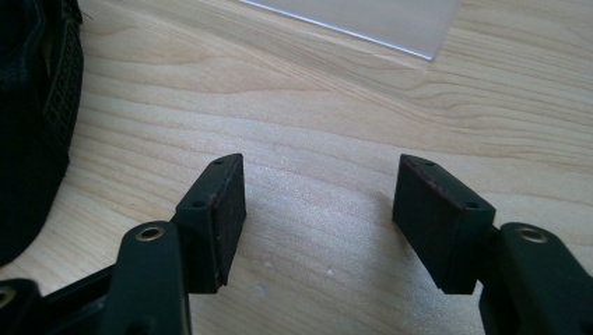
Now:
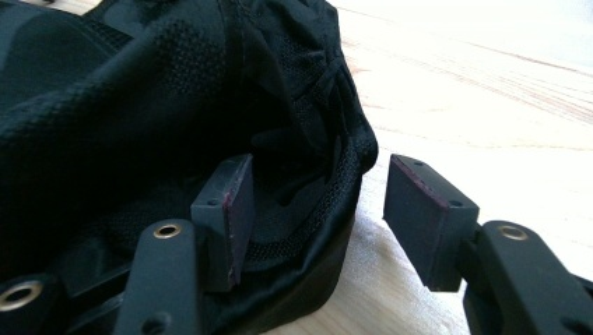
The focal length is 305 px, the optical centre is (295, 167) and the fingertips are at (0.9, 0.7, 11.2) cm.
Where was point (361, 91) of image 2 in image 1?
[121, 47]
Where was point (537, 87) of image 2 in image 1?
[284, 39]
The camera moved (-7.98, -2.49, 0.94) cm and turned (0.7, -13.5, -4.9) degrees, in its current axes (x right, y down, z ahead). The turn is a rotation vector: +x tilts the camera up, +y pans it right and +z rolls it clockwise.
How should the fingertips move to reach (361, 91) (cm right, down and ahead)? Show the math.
In image 1: (121, 47)
Lens distortion: small
Corrected for the turn = (121, 47) rotated by (-0.7, 13.5, 4.9) degrees = (216, 52)
Disparity in x = 216 - 361 = -145 px
Pixels from centre = 216 - 295 = -79 px
Depth = (focal length * move right - pixels from centre * move ahead) / disparity = (305 * (-7.98) - (-79) * 0.94) / (-145) = (-2433.9 - (-74.26)) / (-145) = -2359.64 / (-145) = 16.3 cm
Right of the camera = (x - centre x) * depth / focal length = (361 - 295) * 16.3 / 305 = 3.5 cm
Down from the camera = (y - centre y) * depth / focal length = (91 - 167) * 16.3 / 305 = -4.1 cm
Offset = (right, down, depth) - fingertips = (3.5, -4.1, 16.3) - (0.9, 0.7, 11.2) = (2.6, -4.8, 5.1) cm
Between the fingers? no
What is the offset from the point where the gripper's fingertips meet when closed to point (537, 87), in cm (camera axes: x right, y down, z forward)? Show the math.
In image 1: (284, 39)
Lens distortion: small
Corrected for the turn = (284, 39) rotated by (-0.7, 13.5, 4.9) degrees = (368, 43)
Disparity in x = 368 - 537 = -169 px
Pixels from centre = 368 - 295 = 73 px
Depth = (focal length * move right - pixels from centre * move ahead) / disparity = (305 * (-7.98) - 73 * 0.94) / (-169) = (-2433.9 - 68.62) / (-169) = -2502.52 / (-169) = 14.8 cm
Right of the camera ≈ 11.9 cm
Down from the camera ≈ -3.9 cm
Offset = (right, down, depth) - fingertips = (11.9, -3.9, 14.8) - (0.9, 0.7, 11.2) = (11.0, -4.6, 3.6) cm
Between the fingers? no
